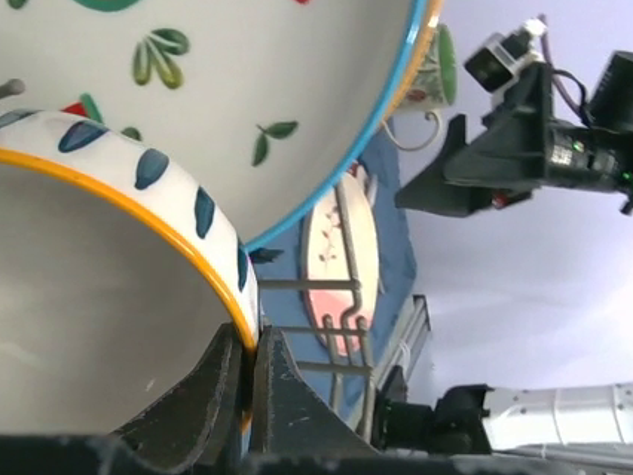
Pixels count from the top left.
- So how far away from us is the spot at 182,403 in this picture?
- I'd estimate 9.2 centimetres.
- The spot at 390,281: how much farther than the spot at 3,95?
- It's 65.7 centimetres farther away.
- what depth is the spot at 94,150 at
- About 12.1 centimetres.
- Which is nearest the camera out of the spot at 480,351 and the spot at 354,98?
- The spot at 354,98, it seems.
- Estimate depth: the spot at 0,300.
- Maybe 17.0 centimetres.
